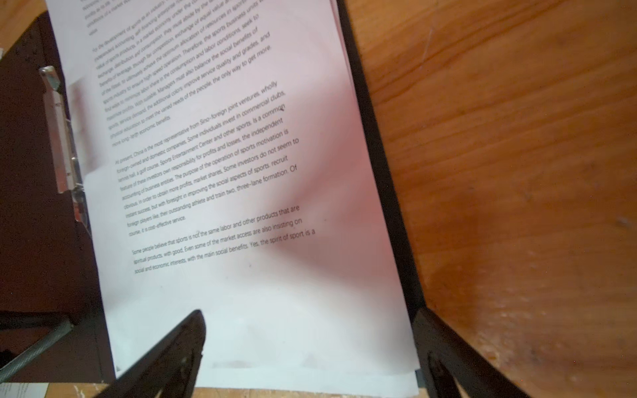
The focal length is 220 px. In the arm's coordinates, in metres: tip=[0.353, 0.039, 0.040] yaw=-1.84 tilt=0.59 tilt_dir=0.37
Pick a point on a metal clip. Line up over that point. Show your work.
Metal clip: pixel (60, 133)
Spot straight below the gripper: (324, 297)
Offset right in the picture ≈ -0.189 m
Offset up in the picture ≈ 0.090 m
Picture right, in the arm's axes = (cos(yaw), sin(yaw)) = (cos(-1.84), sin(-1.84)) = (-0.266, -0.964)
Picture up, in the arm's axes = (-sin(yaw), cos(yaw)) = (0.964, -0.266)
Move = offset right · picture right + offset up · picture up = -0.189 · (-0.266, -0.964) + 0.090 · (0.964, -0.266) = (0.137, 0.158) m
Target = tip + move = (0.353, 0.039) + (0.137, 0.158) = (0.490, 0.197) m
Distance to move = √(0.137² + 0.158²) = 0.209 m
Lined up to begin with (within 0.02 m)? 0.209 ≥ 0.02, so no
